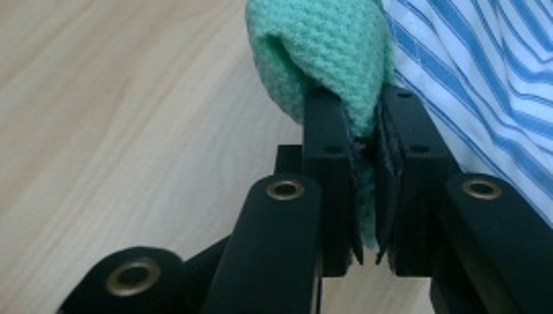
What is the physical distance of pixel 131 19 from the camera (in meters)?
0.258

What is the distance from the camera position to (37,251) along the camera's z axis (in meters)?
0.220

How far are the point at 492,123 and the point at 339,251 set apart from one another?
0.196ft

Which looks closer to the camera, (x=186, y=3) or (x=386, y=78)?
(x=386, y=78)

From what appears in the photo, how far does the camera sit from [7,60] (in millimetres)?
260

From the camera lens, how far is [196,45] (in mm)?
246

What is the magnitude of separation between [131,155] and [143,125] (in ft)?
0.055

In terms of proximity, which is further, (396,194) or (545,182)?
(545,182)

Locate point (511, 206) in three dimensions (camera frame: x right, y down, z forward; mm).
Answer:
(35, 8, 63)

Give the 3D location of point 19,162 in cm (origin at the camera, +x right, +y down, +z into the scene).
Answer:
(-12.8, 0.2, 23.7)

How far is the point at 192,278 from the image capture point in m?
0.068

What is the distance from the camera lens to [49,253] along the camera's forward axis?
0.718 feet

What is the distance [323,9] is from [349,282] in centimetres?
13.2

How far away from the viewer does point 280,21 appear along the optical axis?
99 millimetres

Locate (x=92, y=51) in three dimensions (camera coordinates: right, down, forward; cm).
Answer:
(-10.1, -5.9, 25.4)

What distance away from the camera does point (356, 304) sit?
0.191 metres

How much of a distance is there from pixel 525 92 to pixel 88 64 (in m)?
0.220

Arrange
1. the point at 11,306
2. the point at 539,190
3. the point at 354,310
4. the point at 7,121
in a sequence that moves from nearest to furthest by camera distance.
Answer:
the point at 539,190
the point at 354,310
the point at 11,306
the point at 7,121

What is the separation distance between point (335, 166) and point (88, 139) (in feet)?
0.620

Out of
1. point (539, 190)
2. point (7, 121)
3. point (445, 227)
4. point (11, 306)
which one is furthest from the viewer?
point (7, 121)

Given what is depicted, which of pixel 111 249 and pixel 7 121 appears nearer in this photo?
pixel 111 249

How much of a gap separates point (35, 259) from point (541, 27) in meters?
0.232

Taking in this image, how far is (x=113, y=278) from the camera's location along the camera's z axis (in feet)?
0.205
